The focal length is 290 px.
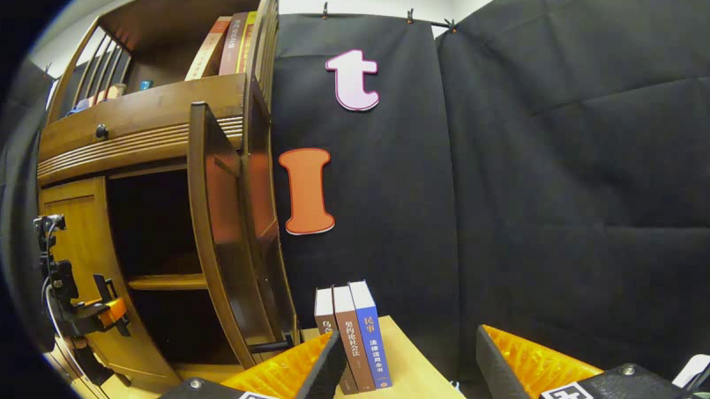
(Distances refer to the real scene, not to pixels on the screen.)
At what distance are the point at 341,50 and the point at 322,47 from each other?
8.0 cm

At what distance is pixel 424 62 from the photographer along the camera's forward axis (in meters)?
1.04

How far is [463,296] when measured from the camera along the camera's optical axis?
0.99 meters

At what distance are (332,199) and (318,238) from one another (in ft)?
0.50

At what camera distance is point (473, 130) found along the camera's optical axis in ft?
3.19

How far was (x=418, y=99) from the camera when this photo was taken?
1.02 m

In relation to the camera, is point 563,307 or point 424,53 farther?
point 424,53

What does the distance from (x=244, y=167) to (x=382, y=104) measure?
28.14 inches

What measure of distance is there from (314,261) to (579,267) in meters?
0.80

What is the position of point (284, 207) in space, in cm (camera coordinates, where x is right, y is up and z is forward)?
(-23.0, -2.9, 89.2)

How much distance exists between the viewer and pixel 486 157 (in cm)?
90.3

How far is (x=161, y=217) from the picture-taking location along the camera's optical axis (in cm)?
75.0

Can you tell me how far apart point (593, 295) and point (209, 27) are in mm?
1428

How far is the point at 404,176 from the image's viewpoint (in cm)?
98.5

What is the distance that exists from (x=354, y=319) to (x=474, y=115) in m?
0.90

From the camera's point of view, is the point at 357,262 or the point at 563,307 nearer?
the point at 563,307

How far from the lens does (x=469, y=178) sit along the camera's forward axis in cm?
96.9

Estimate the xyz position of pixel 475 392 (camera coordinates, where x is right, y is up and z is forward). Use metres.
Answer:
(0.479, -0.961, 0.862)

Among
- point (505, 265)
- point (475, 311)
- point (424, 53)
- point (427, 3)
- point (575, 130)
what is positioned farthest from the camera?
point (427, 3)

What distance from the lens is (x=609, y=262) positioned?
44.1cm

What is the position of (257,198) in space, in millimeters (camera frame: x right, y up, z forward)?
(-178, 2, 488)

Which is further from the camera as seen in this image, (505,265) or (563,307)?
(505,265)

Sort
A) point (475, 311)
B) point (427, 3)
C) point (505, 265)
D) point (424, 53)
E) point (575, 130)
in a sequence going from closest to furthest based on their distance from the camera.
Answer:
point (575, 130) → point (505, 265) → point (475, 311) → point (424, 53) → point (427, 3)
